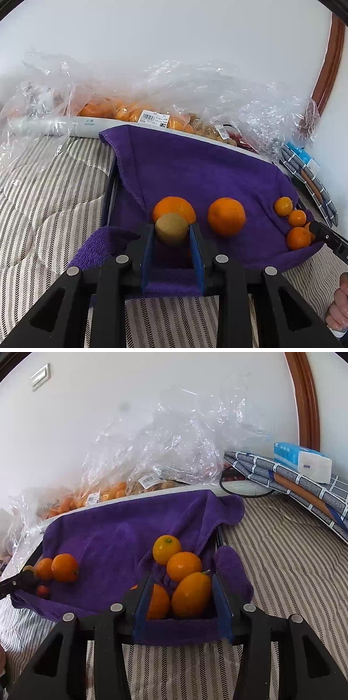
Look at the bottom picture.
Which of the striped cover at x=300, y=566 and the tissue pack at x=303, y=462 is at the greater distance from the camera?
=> I think the tissue pack.
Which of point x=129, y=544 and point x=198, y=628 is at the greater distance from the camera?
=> I think point x=129, y=544.
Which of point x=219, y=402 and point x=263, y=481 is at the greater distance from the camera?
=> I think point x=263, y=481.
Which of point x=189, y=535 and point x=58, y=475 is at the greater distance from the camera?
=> I think point x=58, y=475.
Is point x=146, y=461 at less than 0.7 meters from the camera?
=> yes
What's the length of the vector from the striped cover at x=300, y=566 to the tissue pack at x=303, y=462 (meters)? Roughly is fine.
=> It comes to 0.20 meters.
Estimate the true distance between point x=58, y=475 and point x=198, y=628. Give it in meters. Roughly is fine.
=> approx 0.59 meters
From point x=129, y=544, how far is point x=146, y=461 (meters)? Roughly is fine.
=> About 0.21 meters, straight-line.
